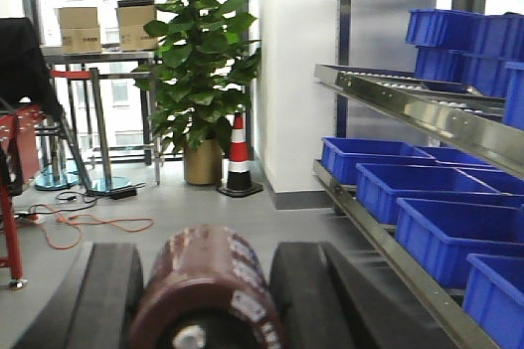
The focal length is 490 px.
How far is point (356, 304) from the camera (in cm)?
8.4
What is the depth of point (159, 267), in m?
0.101
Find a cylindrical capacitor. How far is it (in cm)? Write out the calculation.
Pixel: (204, 325)
Edges: (136, 312), (275, 312)
Size in pixels = 275 − 136 = 139 px
Real size ≈ 2.5 cm
Distance = focal length × real size / size in pixels = 490 × 2.5 / 139 = 8.8 cm
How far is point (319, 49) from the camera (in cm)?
277.6
